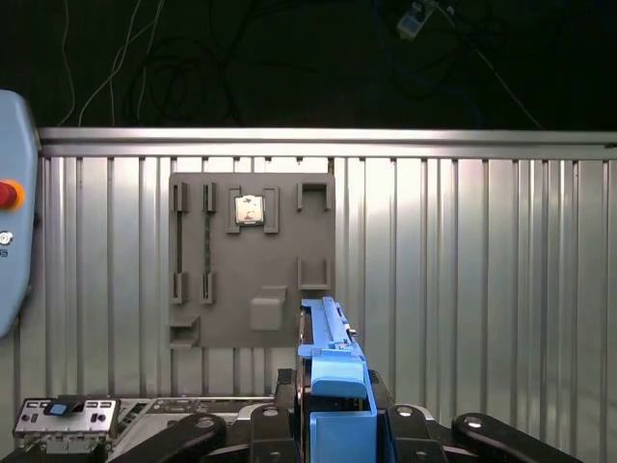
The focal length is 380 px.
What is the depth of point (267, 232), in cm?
46.6
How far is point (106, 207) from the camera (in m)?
0.480
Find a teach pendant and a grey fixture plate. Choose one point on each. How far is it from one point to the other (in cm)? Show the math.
Teach pendant: at (9, 212), depth ≈ 44.1 cm
Grey fixture plate: at (251, 259), depth ≈ 47.4 cm
Offset across the image ≈ 28.5 cm
Depth offset = 47.4 − 44.1 = 3.3 cm
Straight-line distance = √(offset across the image² + depth offset²) = √(28.5² + 3.3²) = 28.7 cm
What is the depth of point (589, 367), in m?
0.493
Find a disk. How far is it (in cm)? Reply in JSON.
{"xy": [333, 371], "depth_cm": 12.4}
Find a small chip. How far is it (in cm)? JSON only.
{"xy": [249, 208], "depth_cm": 46.2}
